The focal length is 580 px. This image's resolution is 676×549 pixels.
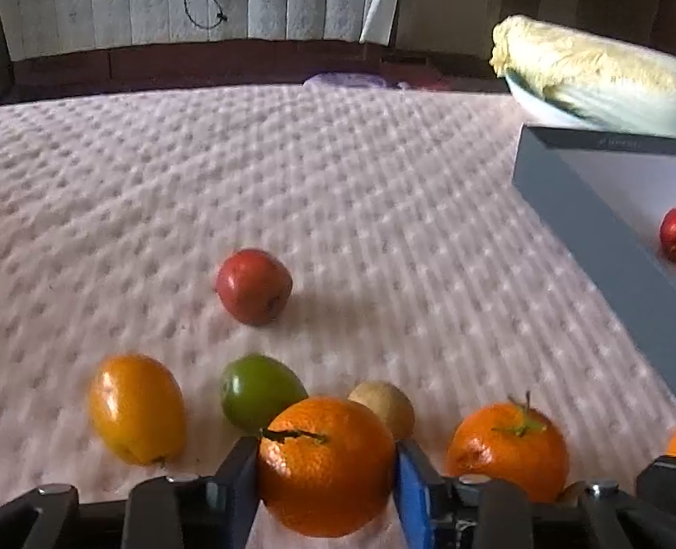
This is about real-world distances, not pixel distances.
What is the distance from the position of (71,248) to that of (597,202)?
27.4cm

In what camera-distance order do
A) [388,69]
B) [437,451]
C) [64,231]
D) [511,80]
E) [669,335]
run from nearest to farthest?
[437,451] < [669,335] < [64,231] < [511,80] < [388,69]

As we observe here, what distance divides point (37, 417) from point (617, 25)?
3.490 meters

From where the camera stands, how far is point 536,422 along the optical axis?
174 mm

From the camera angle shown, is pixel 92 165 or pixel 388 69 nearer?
pixel 92 165

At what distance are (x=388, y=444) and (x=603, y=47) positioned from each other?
0.440m

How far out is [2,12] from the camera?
1439 mm

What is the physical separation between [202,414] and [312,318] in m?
0.069

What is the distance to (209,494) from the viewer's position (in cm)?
10.7

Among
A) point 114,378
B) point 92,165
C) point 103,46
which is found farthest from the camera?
point 103,46

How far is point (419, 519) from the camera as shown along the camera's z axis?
10.8 centimetres

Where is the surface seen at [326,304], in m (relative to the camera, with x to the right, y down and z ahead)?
(-0.005, 0.013, 0.262)

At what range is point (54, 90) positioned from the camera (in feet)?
5.364

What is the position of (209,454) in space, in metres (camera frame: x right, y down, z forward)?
(-0.045, 0.062, 0.191)

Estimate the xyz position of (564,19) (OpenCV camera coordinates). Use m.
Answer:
(1.416, -1.626, 3.215)

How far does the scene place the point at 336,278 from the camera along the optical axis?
0.278 m

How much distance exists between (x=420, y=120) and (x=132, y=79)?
4.821ft

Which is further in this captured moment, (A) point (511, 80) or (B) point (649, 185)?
(A) point (511, 80)

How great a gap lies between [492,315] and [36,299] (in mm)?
215

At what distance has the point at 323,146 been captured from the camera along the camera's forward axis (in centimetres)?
39.8

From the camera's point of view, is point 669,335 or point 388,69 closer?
point 669,335

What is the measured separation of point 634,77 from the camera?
0.422 meters

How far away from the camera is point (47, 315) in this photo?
0.787 ft
